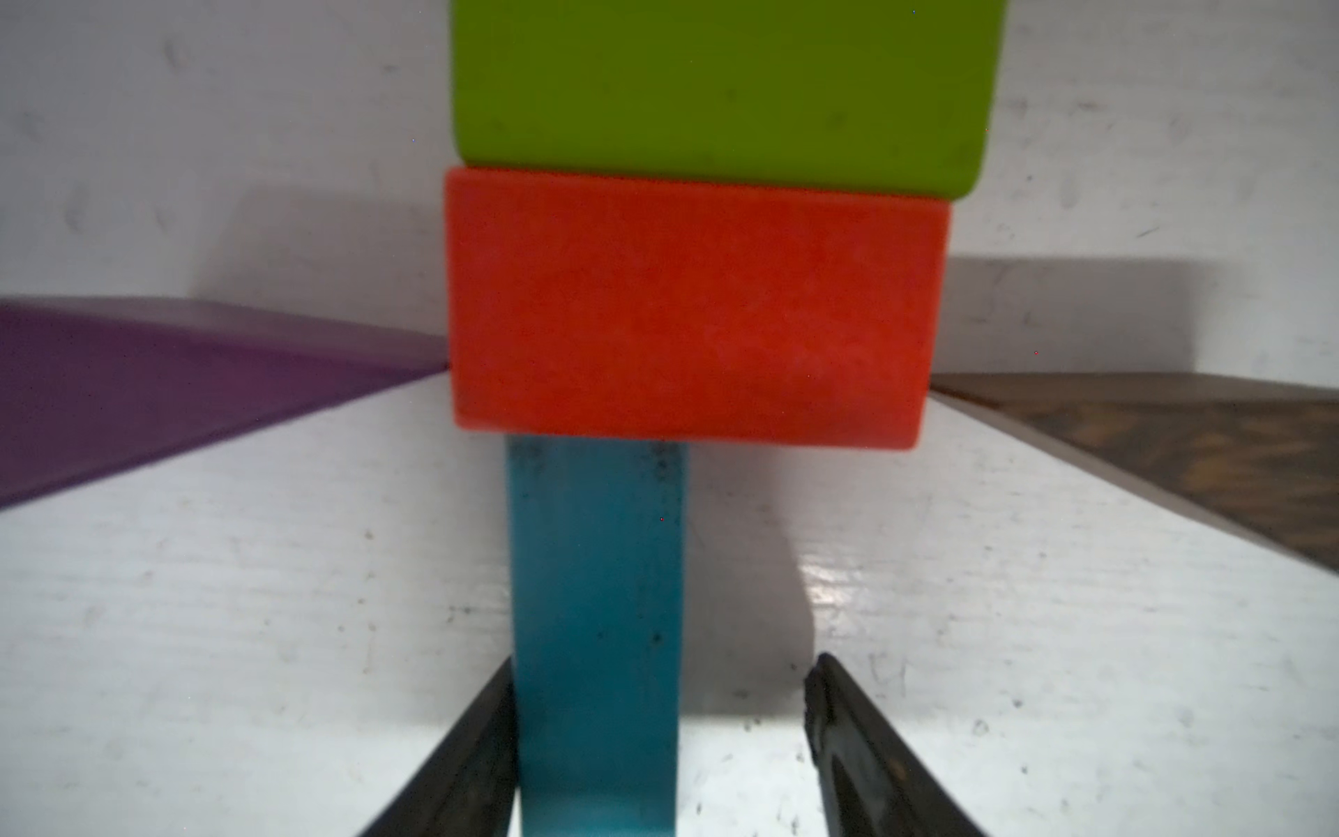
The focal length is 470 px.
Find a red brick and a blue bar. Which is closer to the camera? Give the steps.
Red brick: at (689, 311), depth ≈ 5.6 cm
Blue bar: at (593, 593), depth ≈ 7.8 cm
Comparison: 5.6 < 7.8
Closer to the camera: red brick
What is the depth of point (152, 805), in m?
0.102
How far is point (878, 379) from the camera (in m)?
0.058
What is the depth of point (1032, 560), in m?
0.095
